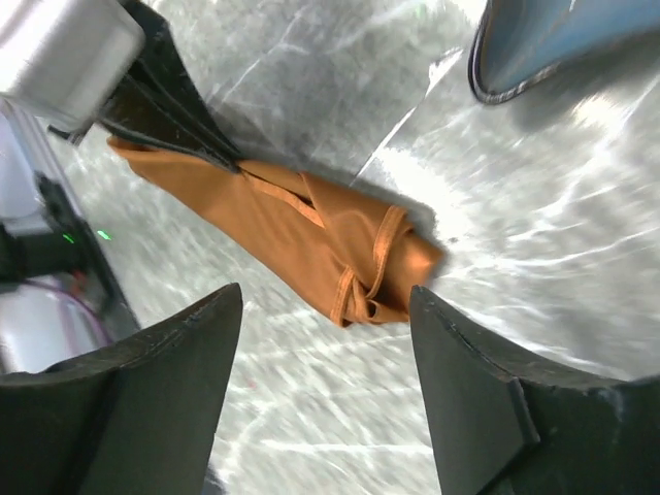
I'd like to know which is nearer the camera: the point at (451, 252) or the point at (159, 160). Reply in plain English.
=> The nearer to the camera, of the point at (451, 252) and the point at (159, 160), is the point at (451, 252).
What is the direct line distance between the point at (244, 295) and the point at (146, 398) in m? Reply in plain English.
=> The point at (146, 398) lies at a distance from the point at (244, 295) of about 0.269 meters.
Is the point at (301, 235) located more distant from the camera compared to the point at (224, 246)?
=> no
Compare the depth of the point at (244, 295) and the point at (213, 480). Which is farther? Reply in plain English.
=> Of the point at (244, 295) and the point at (213, 480), the one with the larger depth is the point at (213, 480).
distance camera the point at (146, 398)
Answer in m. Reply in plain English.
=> The distance from the camera to the point at (146, 398) is 0.079 meters.
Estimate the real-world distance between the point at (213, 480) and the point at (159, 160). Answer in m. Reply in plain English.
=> From the point at (213, 480) to the point at (159, 160) it is 0.335 meters.
